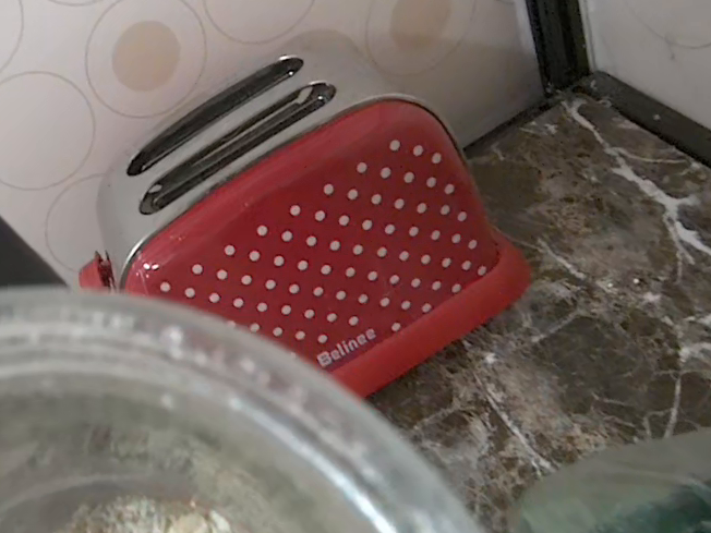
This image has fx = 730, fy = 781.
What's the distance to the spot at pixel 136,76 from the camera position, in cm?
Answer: 58
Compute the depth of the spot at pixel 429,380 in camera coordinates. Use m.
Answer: 0.57
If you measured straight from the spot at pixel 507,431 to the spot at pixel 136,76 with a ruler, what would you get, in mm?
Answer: 364
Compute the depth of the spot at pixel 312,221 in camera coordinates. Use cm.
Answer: 48
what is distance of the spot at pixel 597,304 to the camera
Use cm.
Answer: 58
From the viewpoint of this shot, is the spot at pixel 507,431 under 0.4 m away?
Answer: No.
